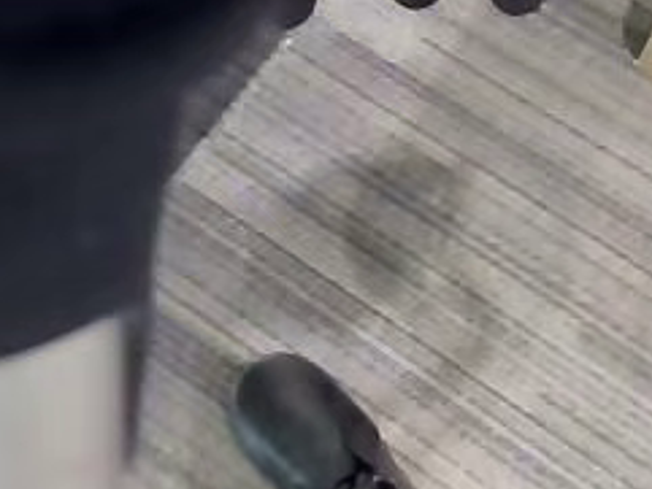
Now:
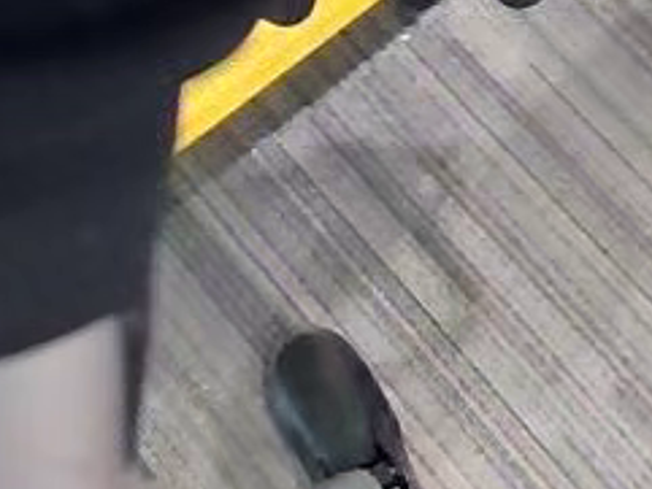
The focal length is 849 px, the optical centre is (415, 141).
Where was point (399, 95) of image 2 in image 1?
[293, 101]
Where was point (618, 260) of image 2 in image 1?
[552, 208]
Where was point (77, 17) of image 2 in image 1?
on the gripper
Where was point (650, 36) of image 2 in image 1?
out of view
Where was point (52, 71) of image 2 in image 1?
on the gripper
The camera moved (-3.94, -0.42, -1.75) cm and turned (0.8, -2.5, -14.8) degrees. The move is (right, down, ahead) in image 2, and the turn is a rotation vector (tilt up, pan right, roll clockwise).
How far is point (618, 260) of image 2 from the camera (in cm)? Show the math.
Same point in image 1: (552, 208)
Lens distortion: small
Without the rotation = (552, 208) rotated by (-0.8, 2.5, 14.8) degrees = (567, 258)
Disparity in x = 567 - 618 = -51 px
Pixels from centre = 567 - 415 = 152 px
Depth = (focal length * move right - pixels from centre * move ahead) / disparity = (849 * (-3.94) - 152 * (-1.75)) / (-51) = (-3345.06 - (-266)) / (-51) = -3079.06 / (-51) = 60.4 cm
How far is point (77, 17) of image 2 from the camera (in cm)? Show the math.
Same point in image 1: it moves with the camera, so can't triangulate
Estimated depth ~ 5.6 cm
